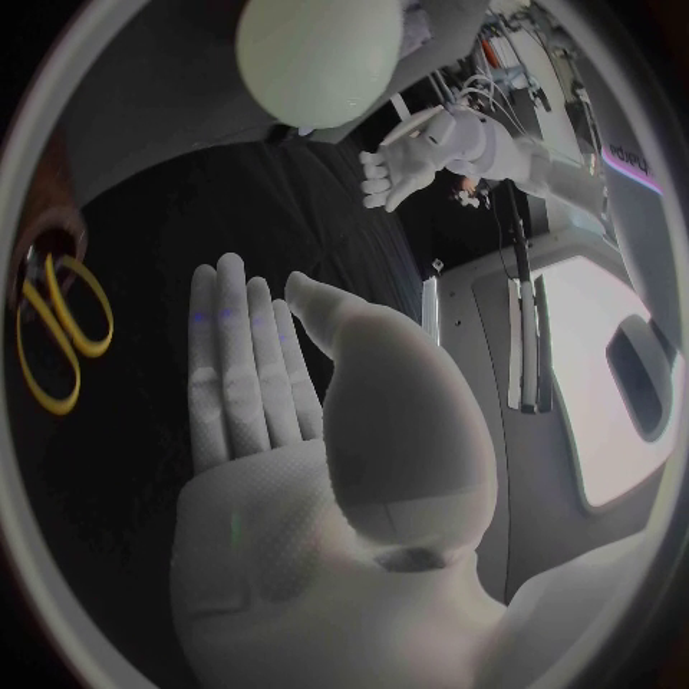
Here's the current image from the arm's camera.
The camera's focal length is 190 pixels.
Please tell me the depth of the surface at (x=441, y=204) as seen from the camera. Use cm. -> 209.9cm
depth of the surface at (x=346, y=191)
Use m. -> 1.250m
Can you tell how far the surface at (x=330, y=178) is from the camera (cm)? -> 110.4cm
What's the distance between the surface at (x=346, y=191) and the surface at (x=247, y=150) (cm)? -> 81.8cm
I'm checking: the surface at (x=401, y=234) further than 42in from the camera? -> yes
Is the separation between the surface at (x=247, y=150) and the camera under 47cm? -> no
